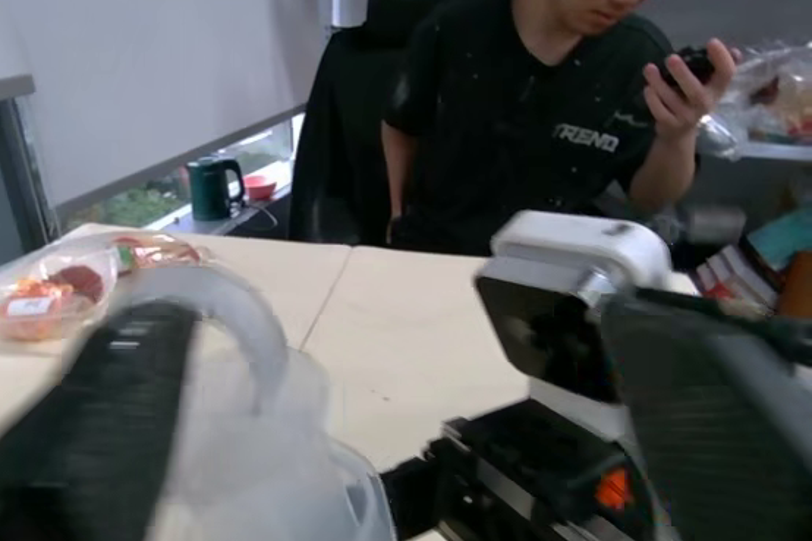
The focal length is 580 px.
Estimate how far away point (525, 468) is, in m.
0.155
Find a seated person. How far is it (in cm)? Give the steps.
Position in the image: (565, 93)
Edges: (389, 96), (733, 70)
Apparent span = sqrt((733 - 389)^2 + (96 - 70)^2) = 345 px
Physical span: about 47.7 cm
Depth = focal length * physical span / apparent span = 580 * 47.7 / 345 = 80.2 cm
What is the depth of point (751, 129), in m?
1.365
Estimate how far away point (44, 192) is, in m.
0.956
